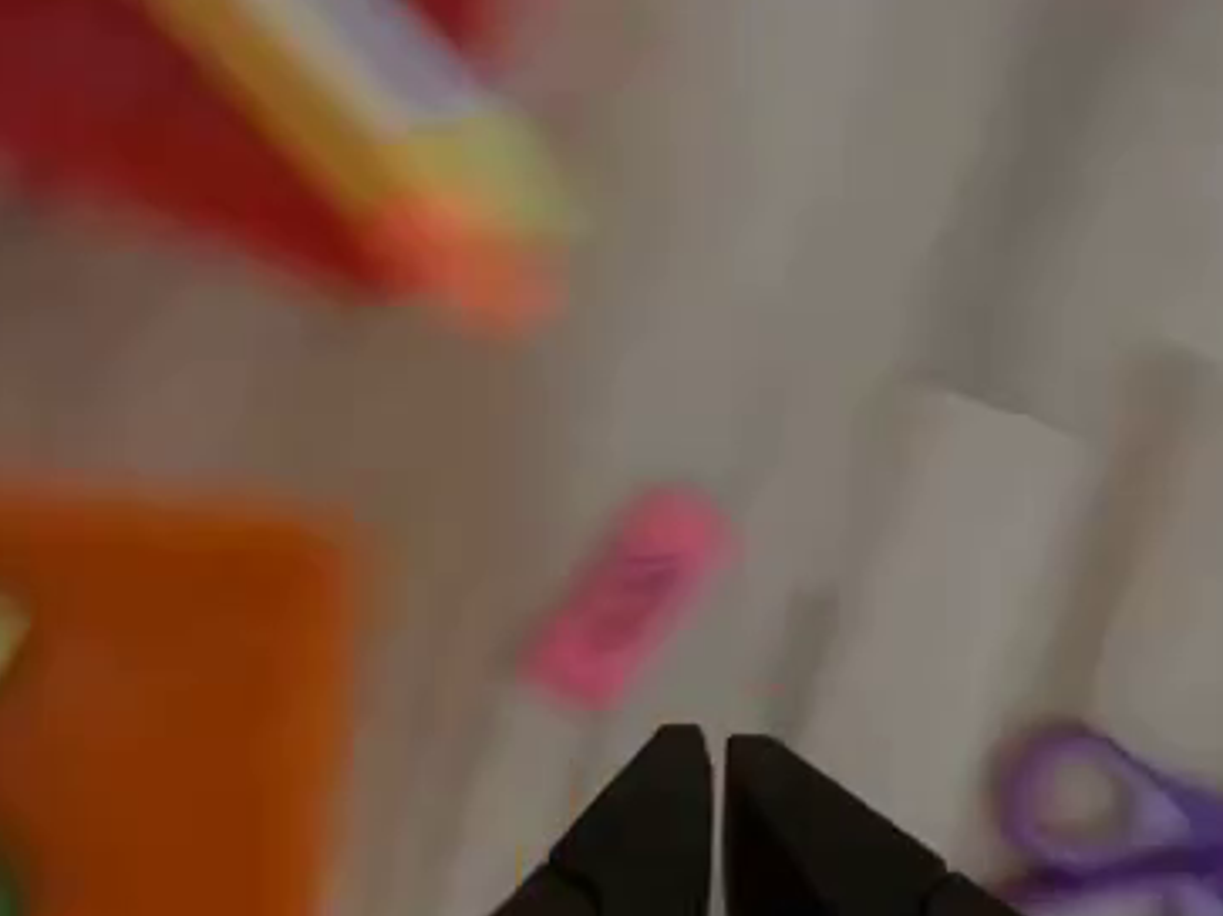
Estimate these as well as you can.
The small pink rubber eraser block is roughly 2 cm across.
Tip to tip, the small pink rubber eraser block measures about 5 cm.
